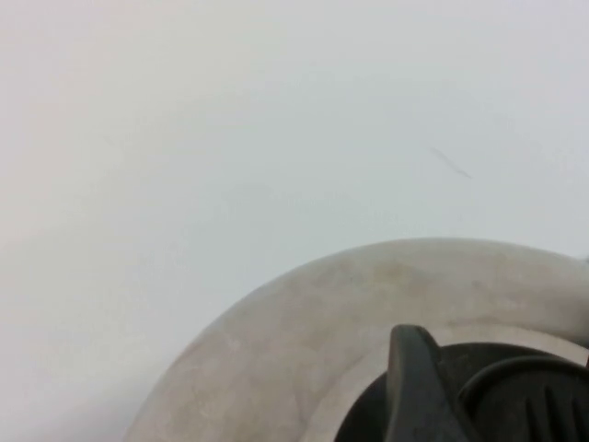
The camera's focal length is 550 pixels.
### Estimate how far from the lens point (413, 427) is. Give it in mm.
75mm

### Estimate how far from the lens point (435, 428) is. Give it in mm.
75mm

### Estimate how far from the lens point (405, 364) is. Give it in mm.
93mm

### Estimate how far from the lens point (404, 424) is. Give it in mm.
76mm

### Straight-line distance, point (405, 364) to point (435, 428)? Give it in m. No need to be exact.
0.02m

